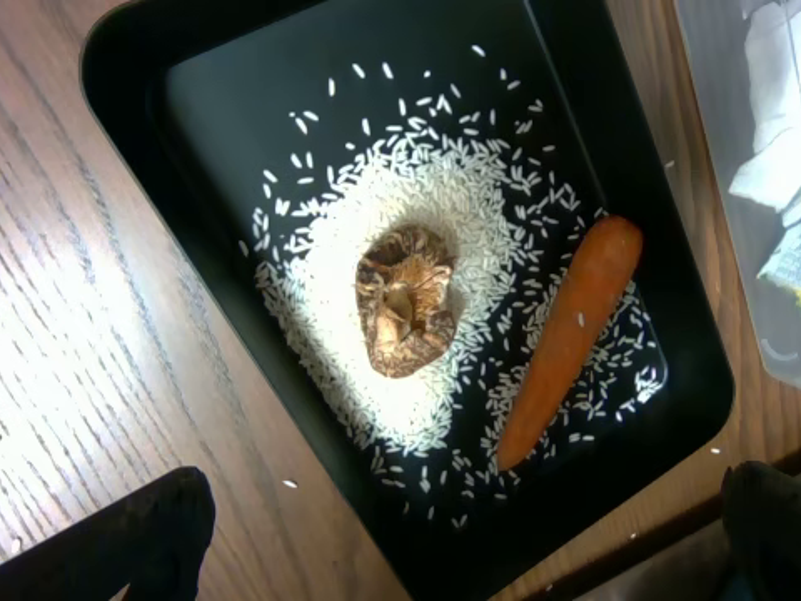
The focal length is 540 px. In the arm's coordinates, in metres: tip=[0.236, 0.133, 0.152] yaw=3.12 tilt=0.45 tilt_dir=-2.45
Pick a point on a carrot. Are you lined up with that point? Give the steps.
Carrot: at (608, 252)
Where the gripper would land: (345, 319)
Error right in the picture ≈ 0.116 m
Error up in the picture ≈ 0.031 m
Picture right, in the arm's axes = (cos(yaw), sin(yaw)) = (cos(3.12), sin(3.12)) = (-1.000, 0.022)
Picture up, in the arm's axes = (-sin(yaw), cos(yaw)) = (-0.022, -1.000)
Move = error right × picture right + error up × picture up = 0.116 × (-1.000, 0.022) + 0.031 × (-0.022, -1.000) = (-0.117, -0.028) m
New position = tip + move = (0.236, 0.133) + (-0.117, -0.028) = (0.119, 0.105) m
Distance to move = √((-0.117)² + (-0.028)²) = 0.120 m
Lined up (within 0.02 m)? 0.120 ≥ 0.02, so no
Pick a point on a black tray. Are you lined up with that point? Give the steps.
Black tray: at (156, 97)
Where the gripper would land: (345, 319)
Error right in the picture ≈ -0.070 m
Error up in the picture ≈ 0.091 m
Picture right, in the arm's axes = (cos(yaw), sin(yaw)) = (cos(3.12), sin(3.12)) = (-1.000, 0.022)
Picture up, in the arm's axes = (-sin(yaw), cos(yaw)) = (-0.022, -1.000)
Move = error right × picture right + error up × picture up = -0.070 × (-1.000, 0.022) + 0.091 × (-0.022, -1.000) = (0.068, -0.093) m
New position = tip + move = (0.236, 0.133) + (0.068, -0.093) = (0.304, 0.040) m
Distance to move = √(0.068² + (-0.093)²) = 0.115 m
Lined up (within 0.02 m)? 0.115 ≥ 0.02, so no
